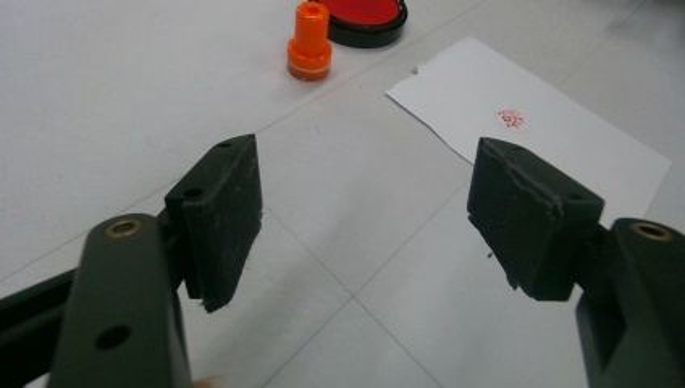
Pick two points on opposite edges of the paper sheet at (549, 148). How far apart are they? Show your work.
Actual span ≈ 14.9 cm
Endpoints: (419, 66), (644, 208)
Span in the image = √((644 - 419)² + (208 - 66)²) = 266 px
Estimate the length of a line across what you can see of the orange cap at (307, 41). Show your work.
Actual span ≈ 2.1 cm
Endpoints: (289, 41), (327, 41)
Span in the image = 327 - 289 = 38 px
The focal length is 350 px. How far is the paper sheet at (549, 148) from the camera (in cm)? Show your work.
Distance from the camera = focal length × actual span / span in the image = 350 × 14.9 / 266 = 19.6 cm
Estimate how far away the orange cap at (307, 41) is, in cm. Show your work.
Distance from the camera = focal length × actual span / span in the image = 350 × 2.1 / 38 = 19.3 cm
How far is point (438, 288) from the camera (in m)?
0.144
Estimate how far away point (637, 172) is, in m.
0.200
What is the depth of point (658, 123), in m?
0.229
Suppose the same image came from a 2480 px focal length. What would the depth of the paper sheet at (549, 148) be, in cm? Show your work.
Distance from the camera = focal length × actual span / span in the image = 2480 × 14.9 / 266 = 138.9 cm
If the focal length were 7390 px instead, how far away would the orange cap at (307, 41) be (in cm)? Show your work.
Distance from the camera = focal length × actual span / span in the image = 7390 × 2.1 / 38 = 408.4 cm
